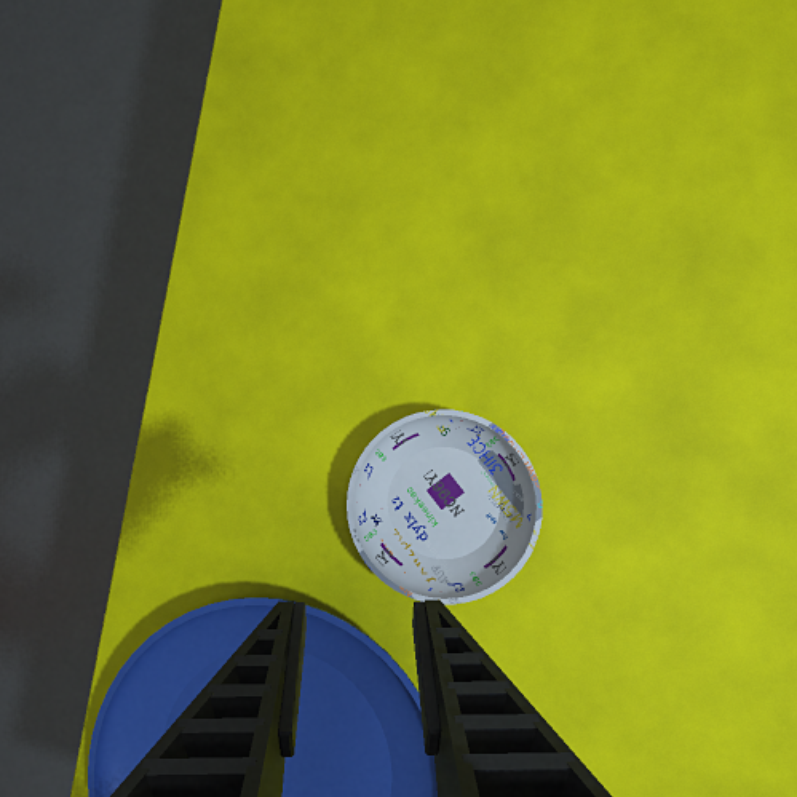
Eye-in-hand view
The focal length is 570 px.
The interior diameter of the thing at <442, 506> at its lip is 106 mm.
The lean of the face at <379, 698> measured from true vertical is 70°.
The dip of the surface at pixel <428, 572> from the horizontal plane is 43°.
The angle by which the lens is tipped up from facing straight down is 8°.
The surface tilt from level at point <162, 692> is 21°.
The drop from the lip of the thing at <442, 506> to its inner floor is 25 mm.
